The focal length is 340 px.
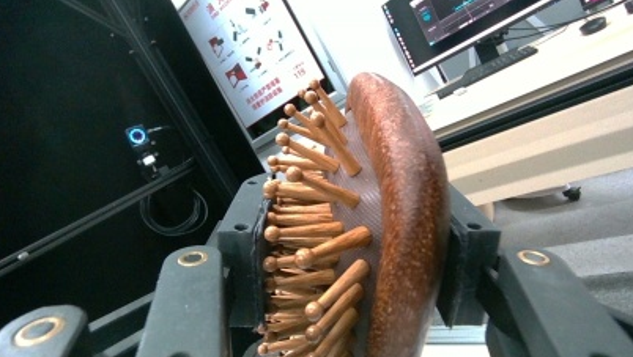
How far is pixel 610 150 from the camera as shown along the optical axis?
1070 millimetres

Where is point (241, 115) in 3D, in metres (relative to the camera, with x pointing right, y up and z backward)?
(-0.357, 0.301, -1.631)

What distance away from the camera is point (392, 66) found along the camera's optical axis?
1499mm

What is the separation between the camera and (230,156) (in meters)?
1.463

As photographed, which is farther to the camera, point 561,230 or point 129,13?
point 561,230

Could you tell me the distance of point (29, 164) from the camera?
42.62 inches

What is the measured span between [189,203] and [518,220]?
60.53 inches

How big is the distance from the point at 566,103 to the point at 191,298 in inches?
37.64

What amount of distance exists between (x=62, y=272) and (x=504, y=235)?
1.794m

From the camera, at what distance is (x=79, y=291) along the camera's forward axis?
43.65 inches

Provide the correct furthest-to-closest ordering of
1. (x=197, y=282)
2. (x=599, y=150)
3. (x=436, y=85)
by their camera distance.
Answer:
1. (x=436, y=85)
2. (x=599, y=150)
3. (x=197, y=282)

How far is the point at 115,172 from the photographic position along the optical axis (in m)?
1.275

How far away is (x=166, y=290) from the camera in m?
0.065

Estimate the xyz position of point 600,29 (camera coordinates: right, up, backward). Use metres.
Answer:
(0.847, 0.446, -1.022)

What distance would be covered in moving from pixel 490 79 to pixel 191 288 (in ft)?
4.613

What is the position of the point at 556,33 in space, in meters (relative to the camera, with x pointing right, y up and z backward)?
(0.919, 0.555, -1.309)

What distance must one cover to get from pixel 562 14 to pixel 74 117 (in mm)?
1901

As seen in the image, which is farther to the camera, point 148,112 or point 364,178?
point 148,112

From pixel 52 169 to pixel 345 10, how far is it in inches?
47.98

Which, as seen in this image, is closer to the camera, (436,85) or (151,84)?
(151,84)

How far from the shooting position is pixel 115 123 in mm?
1302

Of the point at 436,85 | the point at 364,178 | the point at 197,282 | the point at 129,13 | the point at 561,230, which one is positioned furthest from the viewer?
the point at 436,85

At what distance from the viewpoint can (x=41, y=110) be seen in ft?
3.744
